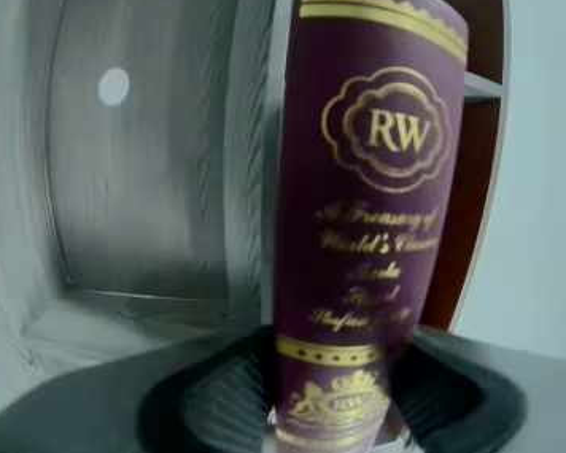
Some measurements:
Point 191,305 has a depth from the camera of 13.6 in.
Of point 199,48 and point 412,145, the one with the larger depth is point 199,48.
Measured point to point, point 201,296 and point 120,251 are 5.3 in apart.
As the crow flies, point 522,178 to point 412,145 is 19.5 in.
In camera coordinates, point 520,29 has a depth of 8.2 in.
